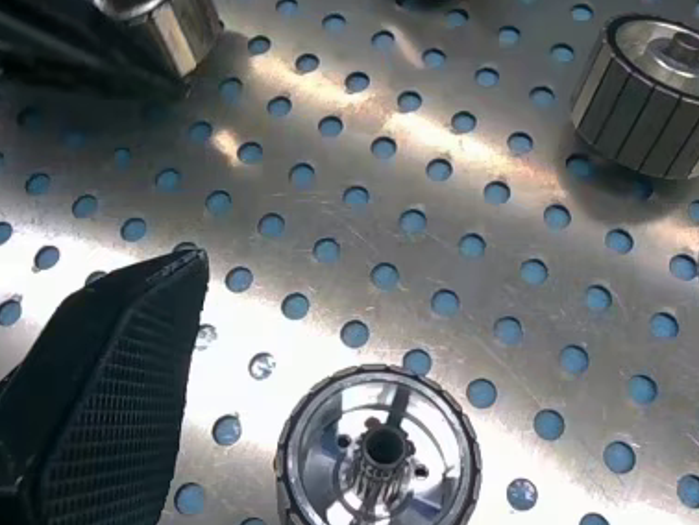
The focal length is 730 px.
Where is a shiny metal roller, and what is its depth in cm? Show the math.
Location: (659, 104)
Edges: (631, 169), (693, 30)
Size in pixels = sqrt((693 - 631)**2 + (169 - 30)**2) = 152 px
Real size ~ 3.6 cm
Depth = focal length * real size / size in pixels = 730 * 3.6 / 152 = 17.3 cm
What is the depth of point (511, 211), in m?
0.189
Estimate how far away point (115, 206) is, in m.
0.189
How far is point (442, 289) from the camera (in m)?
0.180
